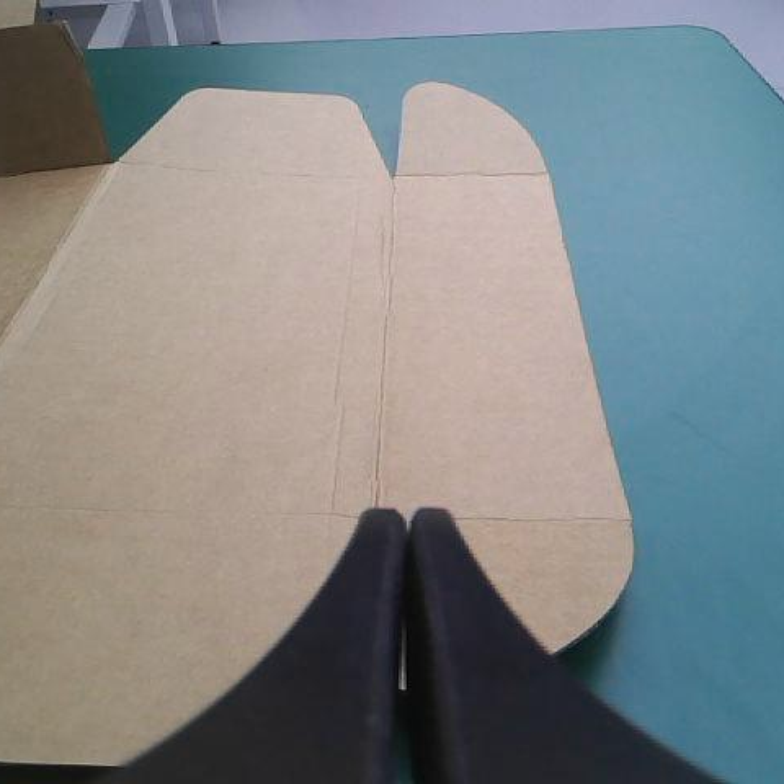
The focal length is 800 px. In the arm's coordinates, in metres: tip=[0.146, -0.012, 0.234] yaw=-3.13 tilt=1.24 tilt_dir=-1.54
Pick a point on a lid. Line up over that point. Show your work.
Lid: pixel (204, 358)
Going straight down, the gripper lands: below the image
Gap right in the image ≈ -0.101 m
Gap up in the image ≈ 0.220 m
Image right, in the arm's axes = (cos(yaw), sin(yaw)) = (cos(-3.13), sin(-3.13)) = (-1.000, -0.012)
Image up, in the arm's axes = (-sin(yaw), cos(yaw)) = (0.012, -1.000)
Move = gap right · image right + gap up · image up = -0.101 · (-1.000, -0.012) + 0.220 · (0.012, -1.000) = (0.104, -0.219) m
Goal = tip + move = (0.146, -0.012) + (0.104, -0.219) = (0.250, -0.231) m
Distance to move = √(0.104² + (-0.219)²) = 0.242 m
Lined up before the move (within 0.02 m)? 0.242 ≥ 0.02, so no
